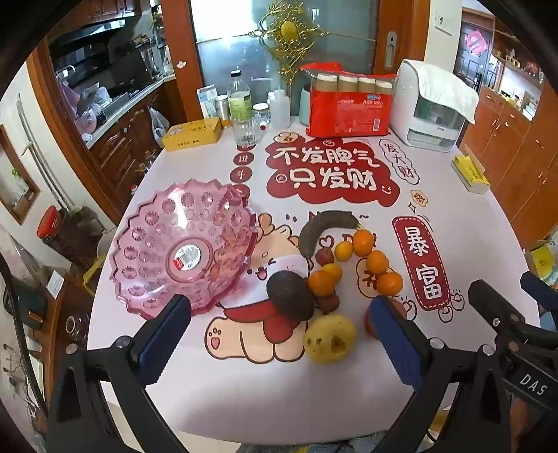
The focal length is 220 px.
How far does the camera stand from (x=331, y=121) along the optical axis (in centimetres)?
53.6

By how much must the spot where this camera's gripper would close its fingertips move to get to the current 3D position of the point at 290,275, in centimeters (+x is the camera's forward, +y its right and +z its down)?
(16.9, 1.8, 2.1)

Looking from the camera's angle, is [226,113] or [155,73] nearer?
[226,113]

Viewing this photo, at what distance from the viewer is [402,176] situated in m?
0.488

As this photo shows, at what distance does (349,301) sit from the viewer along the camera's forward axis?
32.0cm

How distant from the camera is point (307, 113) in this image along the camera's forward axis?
59.3 centimetres

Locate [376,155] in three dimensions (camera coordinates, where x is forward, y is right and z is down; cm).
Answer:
(54.1, 28.4, -23.4)

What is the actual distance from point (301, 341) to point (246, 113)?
0.633 meters

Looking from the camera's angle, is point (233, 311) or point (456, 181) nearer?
point (233, 311)

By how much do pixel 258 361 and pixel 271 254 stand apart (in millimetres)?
182

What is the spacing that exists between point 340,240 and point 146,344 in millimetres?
364

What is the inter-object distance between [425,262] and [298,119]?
23.78 inches

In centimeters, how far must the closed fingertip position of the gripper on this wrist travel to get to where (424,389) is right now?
10.1

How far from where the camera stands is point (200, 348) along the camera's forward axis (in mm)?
284

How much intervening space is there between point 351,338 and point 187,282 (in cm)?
27.5

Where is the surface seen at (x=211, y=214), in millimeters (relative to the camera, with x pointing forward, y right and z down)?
(399, -128, -42)

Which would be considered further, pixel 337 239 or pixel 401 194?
pixel 401 194

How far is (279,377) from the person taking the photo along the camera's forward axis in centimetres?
26.0

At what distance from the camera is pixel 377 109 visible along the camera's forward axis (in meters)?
0.520

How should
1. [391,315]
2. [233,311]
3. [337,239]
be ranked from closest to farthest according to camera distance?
[391,315], [233,311], [337,239]

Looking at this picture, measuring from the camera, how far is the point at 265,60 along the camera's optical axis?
1.795ft

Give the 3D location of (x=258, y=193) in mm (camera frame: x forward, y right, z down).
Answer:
(462, -42, -93)

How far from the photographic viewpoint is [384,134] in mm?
599

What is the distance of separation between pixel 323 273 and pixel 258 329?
12.9 cm

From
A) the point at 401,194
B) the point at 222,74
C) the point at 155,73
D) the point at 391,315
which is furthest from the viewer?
the point at 155,73

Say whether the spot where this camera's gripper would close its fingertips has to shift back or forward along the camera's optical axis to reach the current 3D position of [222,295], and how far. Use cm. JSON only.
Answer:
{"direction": "forward", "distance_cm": 13.6}

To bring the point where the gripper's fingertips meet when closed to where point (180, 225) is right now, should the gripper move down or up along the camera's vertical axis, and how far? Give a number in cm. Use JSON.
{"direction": "up", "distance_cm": 5.6}
